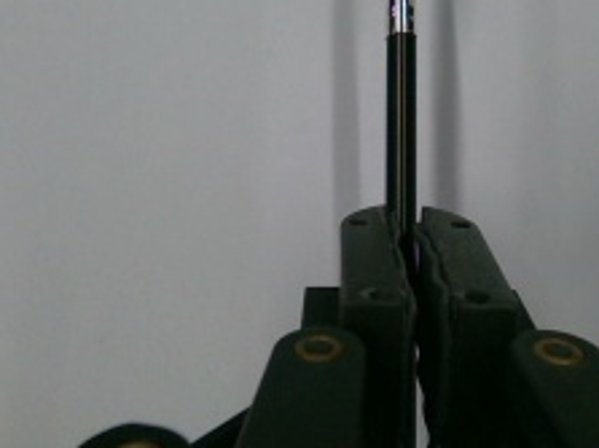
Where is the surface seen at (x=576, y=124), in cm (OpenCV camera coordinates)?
(6.8, -2.5, 13.8)

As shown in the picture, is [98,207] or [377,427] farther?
[98,207]

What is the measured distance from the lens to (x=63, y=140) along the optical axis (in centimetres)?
15.2

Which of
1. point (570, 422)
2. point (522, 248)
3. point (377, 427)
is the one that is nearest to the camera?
point (570, 422)

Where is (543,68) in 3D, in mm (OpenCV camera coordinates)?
(62, -40, 143)

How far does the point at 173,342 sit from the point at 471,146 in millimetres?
85

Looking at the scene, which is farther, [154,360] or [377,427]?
[154,360]

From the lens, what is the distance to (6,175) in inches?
5.96

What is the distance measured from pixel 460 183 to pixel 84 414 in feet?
0.332

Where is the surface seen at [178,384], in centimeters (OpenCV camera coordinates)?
(-2.7, 3.6, 13.4)

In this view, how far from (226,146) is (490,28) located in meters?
0.074

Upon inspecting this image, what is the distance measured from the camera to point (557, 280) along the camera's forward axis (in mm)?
130

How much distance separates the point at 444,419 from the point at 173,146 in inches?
3.92

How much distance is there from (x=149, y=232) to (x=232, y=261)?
22 millimetres

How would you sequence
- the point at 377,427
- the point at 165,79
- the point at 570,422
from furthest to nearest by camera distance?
the point at 165,79
the point at 377,427
the point at 570,422

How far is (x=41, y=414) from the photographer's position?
136 mm

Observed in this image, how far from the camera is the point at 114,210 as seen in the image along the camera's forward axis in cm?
14.6

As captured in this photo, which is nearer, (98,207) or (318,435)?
(318,435)

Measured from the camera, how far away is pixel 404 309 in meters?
0.075

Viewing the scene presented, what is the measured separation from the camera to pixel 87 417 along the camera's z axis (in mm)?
135

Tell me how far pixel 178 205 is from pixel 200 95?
0.096 ft

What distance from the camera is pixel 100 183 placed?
0.486 ft

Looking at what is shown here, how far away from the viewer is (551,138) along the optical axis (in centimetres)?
13.8
